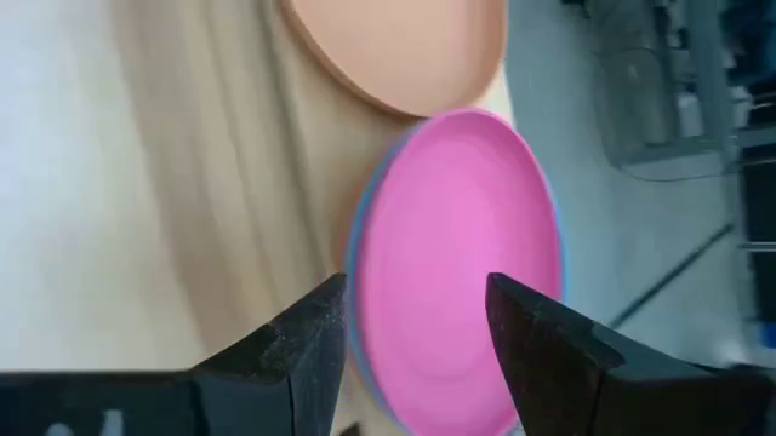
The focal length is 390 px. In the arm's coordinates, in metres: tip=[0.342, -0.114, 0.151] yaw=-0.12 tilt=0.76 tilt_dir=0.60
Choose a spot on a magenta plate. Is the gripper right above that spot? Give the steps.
Magenta plate: pixel (461, 253)
Spot straight below the gripper: (249, 273)
Error right in the image ≈ 0.109 m
Error up in the image ≈ 0.013 m
Image right, in the arm's axes = (cos(yaw), sin(yaw)) = (cos(-0.12), sin(-0.12)) = (0.993, -0.120)
Image up, in the arm's axes = (-sin(yaw), cos(yaw)) = (0.120, 0.993)
Move = error right × image right + error up × image up = 0.109 × (0.993, -0.120) + 0.013 × (0.120, 0.993) = (0.110, 0.000) m
Goal = tip + move = (0.342, -0.114) + (0.110, 0.000) = (0.452, -0.114) m
Length of the move = √(0.110² + 0.000²) = 0.110 m
Lined up (within 0.02 m)? 0.110 ≥ 0.02, so no
